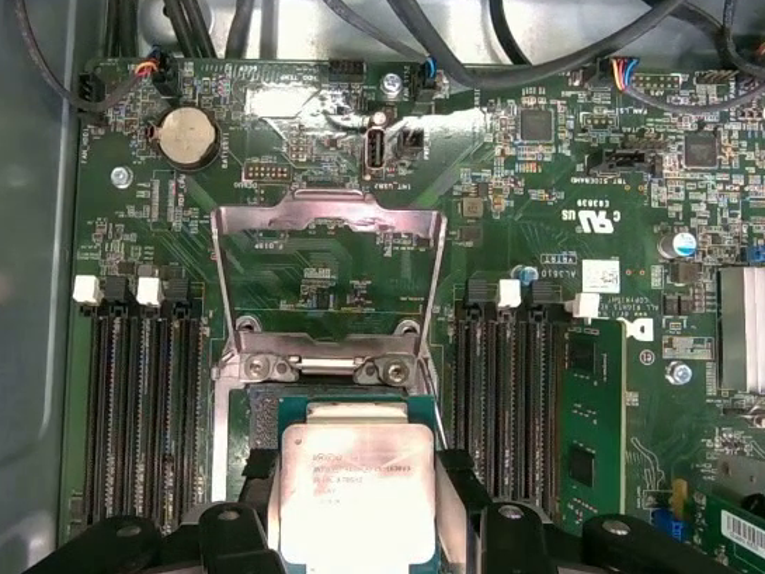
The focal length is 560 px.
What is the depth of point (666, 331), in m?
0.190
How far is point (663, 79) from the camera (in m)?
0.197
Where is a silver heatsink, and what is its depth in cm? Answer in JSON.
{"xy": [748, 289], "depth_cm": 18.1}
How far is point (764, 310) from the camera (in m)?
0.179
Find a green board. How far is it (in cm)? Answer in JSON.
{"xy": [503, 160], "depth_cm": 19.5}
